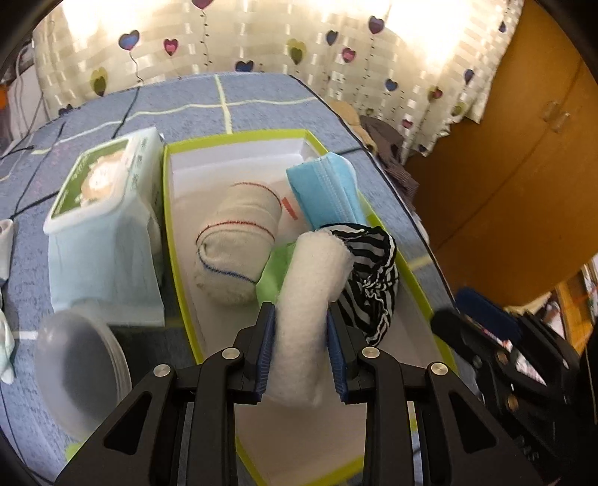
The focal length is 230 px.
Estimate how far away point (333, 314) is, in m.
0.106
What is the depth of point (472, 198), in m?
0.657
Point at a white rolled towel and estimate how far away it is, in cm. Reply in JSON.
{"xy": [312, 299], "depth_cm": 11.2}
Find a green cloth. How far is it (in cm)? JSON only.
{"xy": [273, 276], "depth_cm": 12.9}
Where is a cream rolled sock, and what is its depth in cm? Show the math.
Position in the image: (235, 243)
Endpoints: (201, 228), (270, 254)
Size in pixels = √((270 − 201)² + (254 − 228)²) = 74 px
Real size ≈ 4.4 cm
Depth = focal length × real size / size in pixels = 230 × 4.4 / 74 = 13.7 cm
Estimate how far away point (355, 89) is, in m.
0.585
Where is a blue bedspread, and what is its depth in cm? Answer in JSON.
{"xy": [261, 100], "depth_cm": 31.2}
